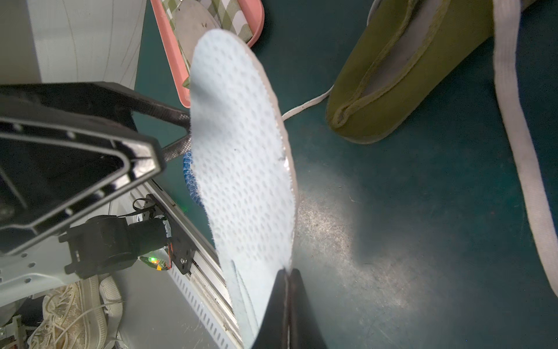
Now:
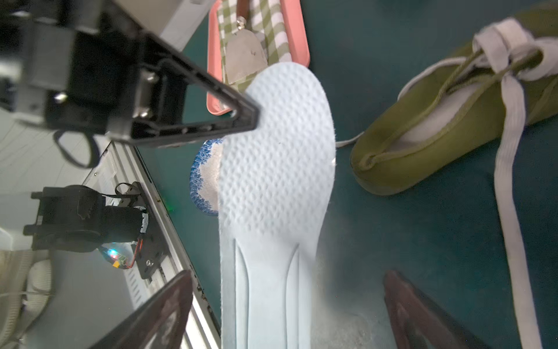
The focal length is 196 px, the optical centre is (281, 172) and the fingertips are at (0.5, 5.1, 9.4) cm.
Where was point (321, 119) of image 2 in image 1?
[258, 102]
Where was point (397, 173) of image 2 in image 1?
[377, 118]
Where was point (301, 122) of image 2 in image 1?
[243, 114]
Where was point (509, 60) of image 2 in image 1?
out of view
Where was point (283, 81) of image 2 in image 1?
[210, 66]
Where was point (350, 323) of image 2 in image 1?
[365, 271]
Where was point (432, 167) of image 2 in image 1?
[417, 97]
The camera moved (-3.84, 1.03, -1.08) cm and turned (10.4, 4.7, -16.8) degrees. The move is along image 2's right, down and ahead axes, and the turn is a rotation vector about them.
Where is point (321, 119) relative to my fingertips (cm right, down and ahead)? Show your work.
Match in image 1: (258, 102)
Lens distortion: small
Without the rotation = (258, 102) rotated by (-10.4, -4.7, 16.8) degrees = (259, 133)
Disparity in x = 259 − 321 = -62 px
Pixels from centre = 259 − 281 = -22 px
Depth = (focal length × move right − pixels from centre × move ahead) / disparity = (196 × (-3.84) − (-22) × (-1.08)) / (-62) = (-752.64 − 23.76) / (-62) = -776.4 / (-62) = 12.5 cm
Right of the camera ≈ 2.5 cm
Down from the camera ≈ -3.1 cm
Offset = (right, down, depth) − fingertips = (2.5, -3.1, 12.5) − (0.5, 5.1, 9.4) = (2.0, -8.2, 3.1) cm
Is that point where the fingertips would close? no
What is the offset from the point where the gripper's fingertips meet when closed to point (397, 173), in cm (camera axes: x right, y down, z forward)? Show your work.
Match in image 1: (377, 118)
Lens distortion: small
Without the rotation = (377, 118) rotated by (-10.4, -4.7, 16.8) degrees = (362, 181)
Disparity in x = 362 − 397 = -35 px
Pixels from centre = 362 − 281 = 81 px
Depth = (focal length × move right − pixels from centre × move ahead) / disparity = (196 × (-3.84) − 81 × (-1.08)) / (-35) = (-752.64 − (-87.48)) / (-35) = -665.16 / (-35) = 19.0 cm
Right of the camera = (x − centre x) × depth / focal length = (397 − 281) × 19.0 / 196 = 11.2 cm
Down from the camera = (y − centre y) × depth / focal length = (173 − 172) × 19.0 / 196 = 0.1 cm
Offset = (right, down, depth) − fingertips = (11.2, 0.1, 19.0) − (0.5, 5.1, 9.4) = (10.7, -5.0, 9.6) cm
Is that point where the fingertips would close? no
